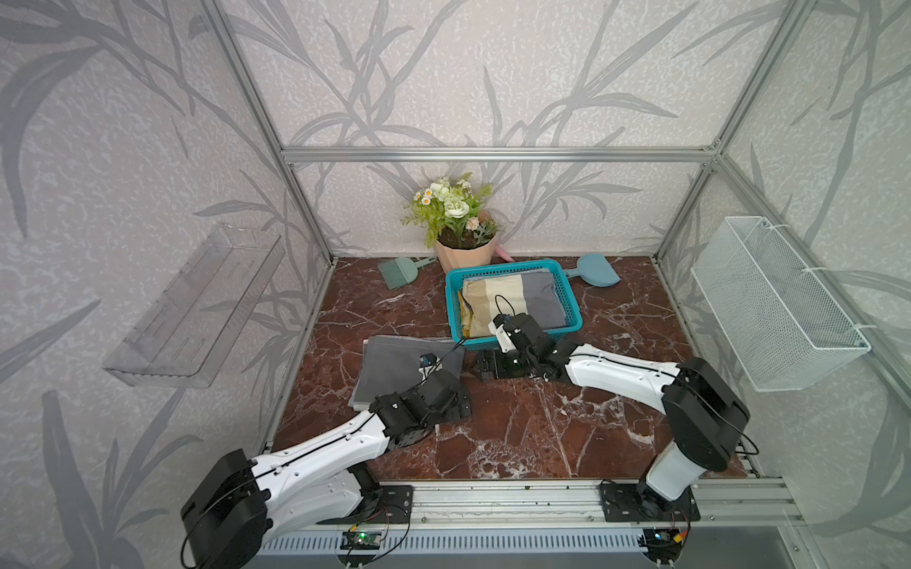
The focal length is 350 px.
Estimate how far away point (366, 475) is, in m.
0.673
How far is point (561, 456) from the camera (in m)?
0.817
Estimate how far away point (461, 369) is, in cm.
94.0
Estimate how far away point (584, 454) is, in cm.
82.2
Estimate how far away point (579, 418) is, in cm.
87.5
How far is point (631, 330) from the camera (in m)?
1.040
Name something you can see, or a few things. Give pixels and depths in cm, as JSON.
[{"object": "pink handle object", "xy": [499, 250], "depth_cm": 123.5}]
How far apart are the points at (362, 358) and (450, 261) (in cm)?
37.0
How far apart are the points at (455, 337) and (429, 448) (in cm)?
27.1
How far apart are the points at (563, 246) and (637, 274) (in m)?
0.267
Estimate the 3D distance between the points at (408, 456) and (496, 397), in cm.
25.4
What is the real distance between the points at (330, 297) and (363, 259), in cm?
18.5
